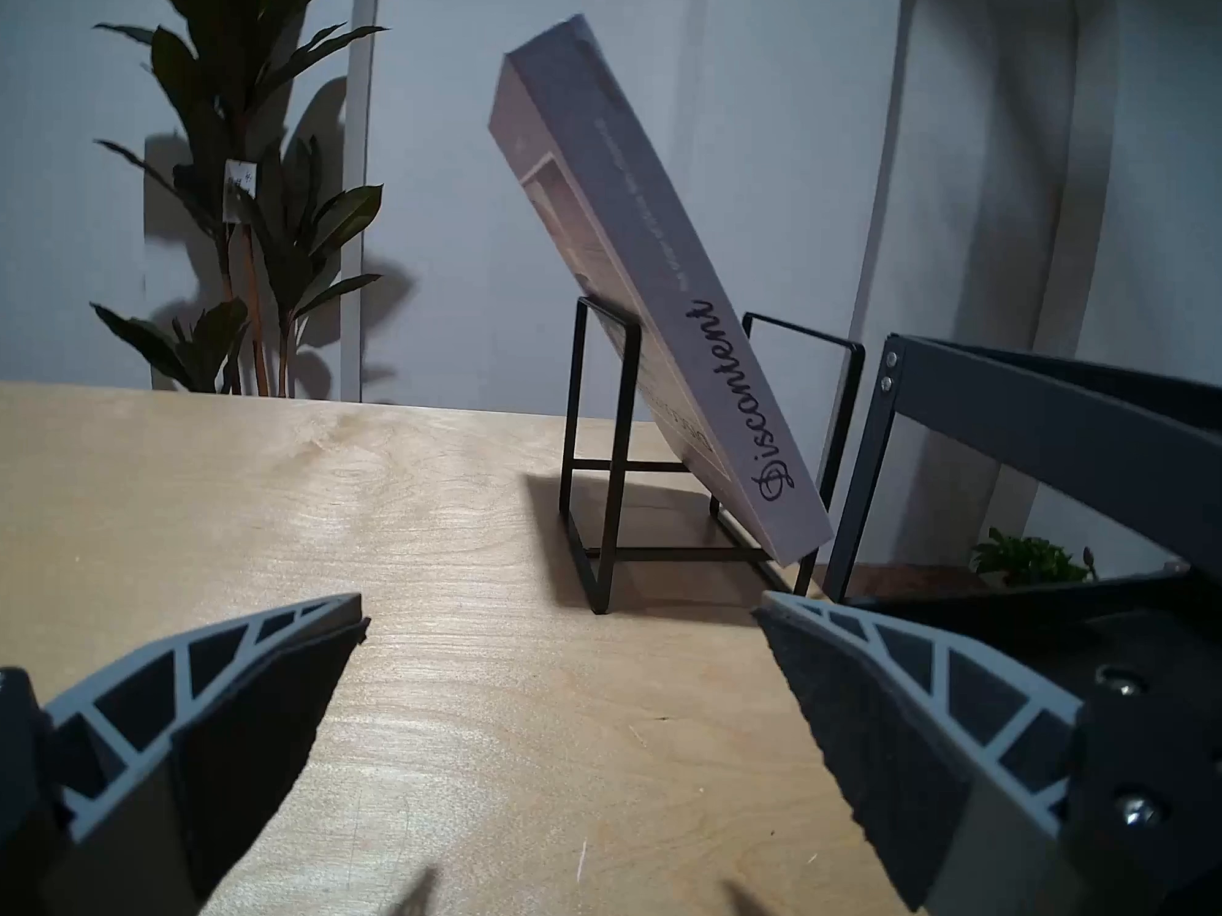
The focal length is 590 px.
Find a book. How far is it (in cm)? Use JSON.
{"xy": [581, 157], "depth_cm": 20.4}
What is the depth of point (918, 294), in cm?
171.0
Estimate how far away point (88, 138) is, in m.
1.367
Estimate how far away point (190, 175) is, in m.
1.178
